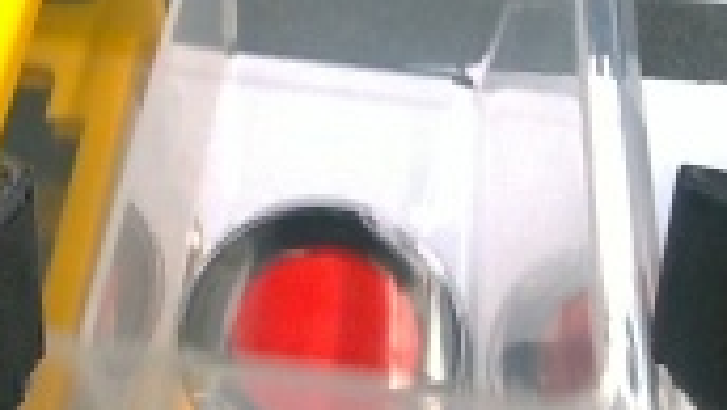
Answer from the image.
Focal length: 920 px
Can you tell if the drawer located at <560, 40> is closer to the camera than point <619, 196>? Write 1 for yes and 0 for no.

0

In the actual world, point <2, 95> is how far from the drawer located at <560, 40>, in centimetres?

9.6 cm

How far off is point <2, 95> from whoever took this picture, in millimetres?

132 mm

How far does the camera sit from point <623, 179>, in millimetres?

142 mm

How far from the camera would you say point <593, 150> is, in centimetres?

14.5 cm

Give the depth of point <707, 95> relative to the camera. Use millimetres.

523 mm

